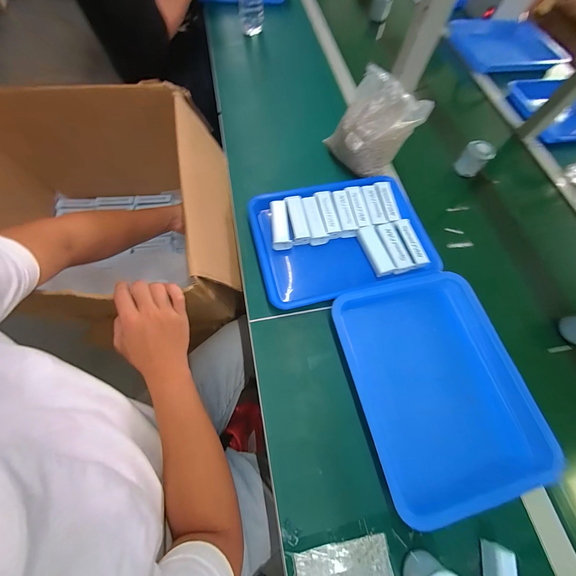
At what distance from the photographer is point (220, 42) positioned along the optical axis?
816mm

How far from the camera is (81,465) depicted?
0.223 meters

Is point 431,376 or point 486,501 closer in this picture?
point 486,501

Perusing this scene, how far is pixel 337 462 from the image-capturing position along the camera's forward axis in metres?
0.374

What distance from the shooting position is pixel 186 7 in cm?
79.3

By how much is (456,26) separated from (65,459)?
147.8cm

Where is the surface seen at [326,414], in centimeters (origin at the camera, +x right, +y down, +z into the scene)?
(6.1, 20.2, 40.5)

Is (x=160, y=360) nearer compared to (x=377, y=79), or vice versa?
(x=160, y=360)

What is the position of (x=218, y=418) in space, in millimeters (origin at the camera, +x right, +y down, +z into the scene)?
(-153, 287, 562)

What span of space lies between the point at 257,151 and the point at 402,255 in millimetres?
444

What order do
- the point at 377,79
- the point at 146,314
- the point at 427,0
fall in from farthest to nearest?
the point at 377,79, the point at 427,0, the point at 146,314

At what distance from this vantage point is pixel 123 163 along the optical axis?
58.1 centimetres

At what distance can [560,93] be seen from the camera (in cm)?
61.1

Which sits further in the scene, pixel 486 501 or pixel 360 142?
pixel 360 142

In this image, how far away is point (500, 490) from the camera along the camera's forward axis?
34.1cm

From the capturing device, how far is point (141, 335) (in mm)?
335

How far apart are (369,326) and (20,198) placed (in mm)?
819

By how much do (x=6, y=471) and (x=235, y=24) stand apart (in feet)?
3.928

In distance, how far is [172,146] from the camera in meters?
0.557

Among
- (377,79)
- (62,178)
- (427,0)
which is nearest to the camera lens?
(427,0)

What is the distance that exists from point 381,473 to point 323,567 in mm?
134

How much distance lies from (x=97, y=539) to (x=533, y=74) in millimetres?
1489

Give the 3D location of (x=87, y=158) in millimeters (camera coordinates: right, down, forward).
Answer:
(-432, -279, 550)
